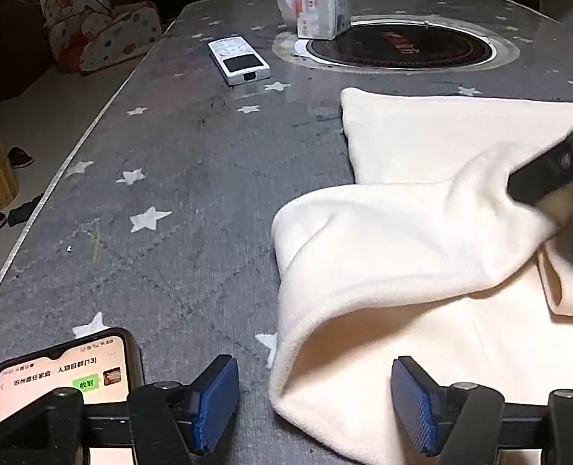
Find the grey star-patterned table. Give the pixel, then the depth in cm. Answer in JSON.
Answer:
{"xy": [188, 189], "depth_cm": 29.7}

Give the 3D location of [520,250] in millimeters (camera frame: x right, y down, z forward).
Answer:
(100, 7, 182)

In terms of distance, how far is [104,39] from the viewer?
301.5 centimetres

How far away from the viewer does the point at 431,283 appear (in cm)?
16.3

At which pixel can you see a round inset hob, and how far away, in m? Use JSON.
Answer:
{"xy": [401, 45], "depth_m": 0.541}

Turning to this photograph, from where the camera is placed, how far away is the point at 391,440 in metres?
0.140

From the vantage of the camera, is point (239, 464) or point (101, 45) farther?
point (101, 45)

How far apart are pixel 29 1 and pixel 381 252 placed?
4239mm

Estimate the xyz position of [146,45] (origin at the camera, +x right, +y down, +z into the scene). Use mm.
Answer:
(-1061, -1397, 3176)

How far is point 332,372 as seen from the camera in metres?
0.154

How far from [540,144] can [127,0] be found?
426.0 cm

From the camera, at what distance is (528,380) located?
0.485 ft

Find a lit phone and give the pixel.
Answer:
[63, 383]

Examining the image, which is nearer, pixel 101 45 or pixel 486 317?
pixel 486 317

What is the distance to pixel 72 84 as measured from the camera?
2989mm

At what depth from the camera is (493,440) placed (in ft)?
0.236

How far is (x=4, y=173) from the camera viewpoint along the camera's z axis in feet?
5.476

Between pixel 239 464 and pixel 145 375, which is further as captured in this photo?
pixel 145 375

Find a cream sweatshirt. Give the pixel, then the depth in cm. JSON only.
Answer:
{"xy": [470, 189], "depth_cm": 20.3}

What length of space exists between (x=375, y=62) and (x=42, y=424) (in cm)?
49.3

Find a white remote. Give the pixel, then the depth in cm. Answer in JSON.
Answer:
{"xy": [239, 58], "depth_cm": 48.4}

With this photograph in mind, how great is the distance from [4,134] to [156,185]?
2.734 metres
